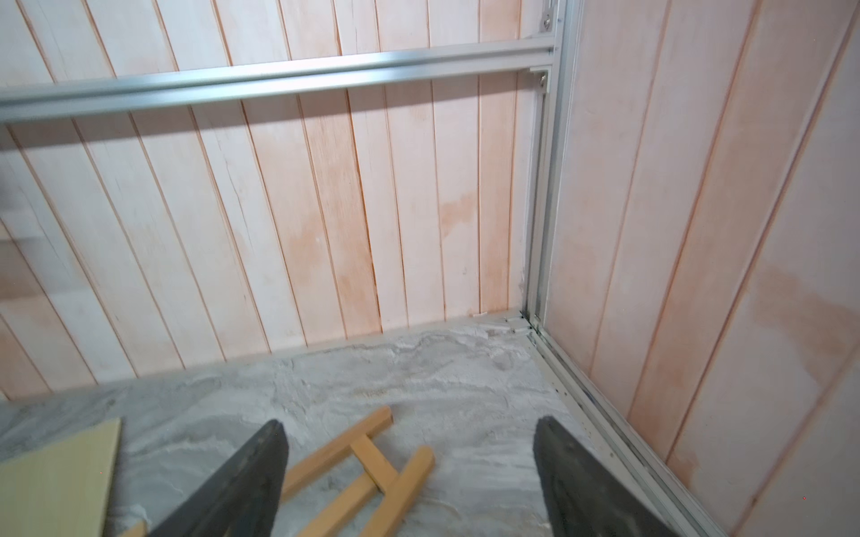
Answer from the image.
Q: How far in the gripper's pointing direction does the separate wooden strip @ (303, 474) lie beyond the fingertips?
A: approximately 0.123 m
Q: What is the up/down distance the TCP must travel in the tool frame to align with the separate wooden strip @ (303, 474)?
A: down: 0.229 m
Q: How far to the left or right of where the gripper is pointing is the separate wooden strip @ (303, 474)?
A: left: 0.114 m
